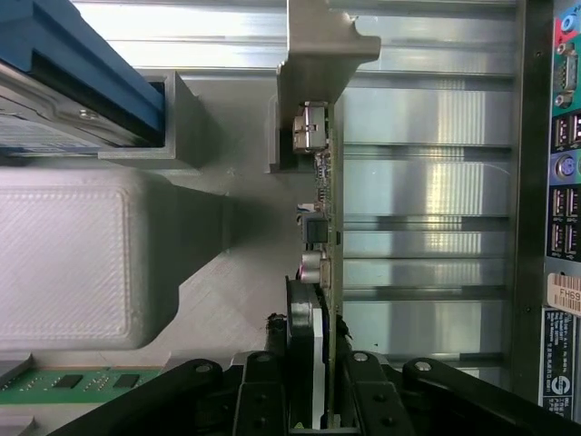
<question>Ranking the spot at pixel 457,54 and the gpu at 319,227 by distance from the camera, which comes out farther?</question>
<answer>The spot at pixel 457,54.</answer>
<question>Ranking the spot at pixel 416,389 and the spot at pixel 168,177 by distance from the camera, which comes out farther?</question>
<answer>The spot at pixel 168,177.</answer>
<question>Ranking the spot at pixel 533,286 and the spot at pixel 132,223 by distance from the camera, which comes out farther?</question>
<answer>The spot at pixel 533,286.</answer>
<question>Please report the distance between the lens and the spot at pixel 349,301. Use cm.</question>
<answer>20.1cm.</answer>
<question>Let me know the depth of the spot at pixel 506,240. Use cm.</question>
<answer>19.9cm.</answer>
